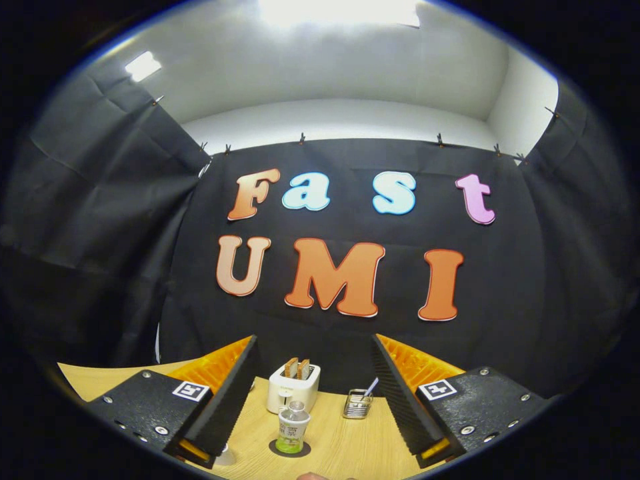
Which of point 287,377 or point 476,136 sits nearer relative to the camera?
point 287,377

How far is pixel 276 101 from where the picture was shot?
2.05 metres

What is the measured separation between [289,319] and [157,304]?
30.09 inches

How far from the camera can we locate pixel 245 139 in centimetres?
187.1

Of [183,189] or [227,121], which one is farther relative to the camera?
[227,121]

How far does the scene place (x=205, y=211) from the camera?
3.625 ft

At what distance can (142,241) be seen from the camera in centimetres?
85.0

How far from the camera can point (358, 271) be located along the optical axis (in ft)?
2.44

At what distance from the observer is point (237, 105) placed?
2.12 m

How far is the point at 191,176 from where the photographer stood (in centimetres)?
123.9

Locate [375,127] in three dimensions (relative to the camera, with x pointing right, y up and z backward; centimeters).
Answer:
(47.9, 112.6, -162.9)

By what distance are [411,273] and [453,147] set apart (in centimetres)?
80.8

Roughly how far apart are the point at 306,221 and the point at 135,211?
34.50 inches

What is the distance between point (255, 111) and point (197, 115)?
0.98 m

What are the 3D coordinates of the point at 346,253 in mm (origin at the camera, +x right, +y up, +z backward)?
(96, -54, -789)

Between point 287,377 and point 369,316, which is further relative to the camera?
point 369,316

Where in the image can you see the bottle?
[292, 428]

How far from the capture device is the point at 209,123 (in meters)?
2.25
